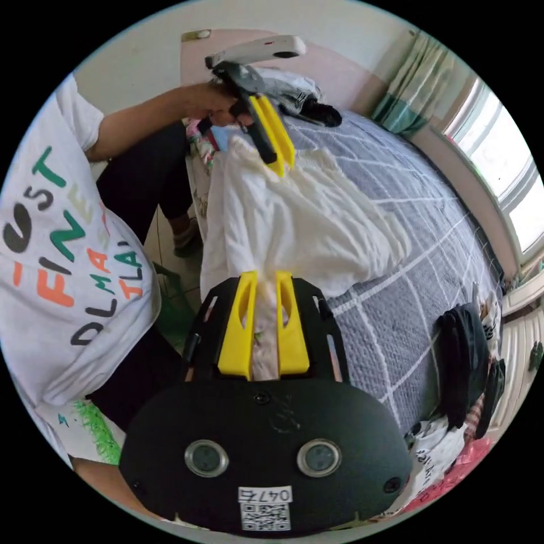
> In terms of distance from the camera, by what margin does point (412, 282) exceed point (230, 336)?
19.6 centimetres
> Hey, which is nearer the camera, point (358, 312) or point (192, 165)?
Point (358, 312)
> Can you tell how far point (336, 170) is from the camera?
25.9 centimetres
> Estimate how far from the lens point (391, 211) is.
34.0 centimetres
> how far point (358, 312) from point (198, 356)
22.9 centimetres
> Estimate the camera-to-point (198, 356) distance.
6.2 centimetres
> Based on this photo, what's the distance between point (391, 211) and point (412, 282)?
20.3 centimetres
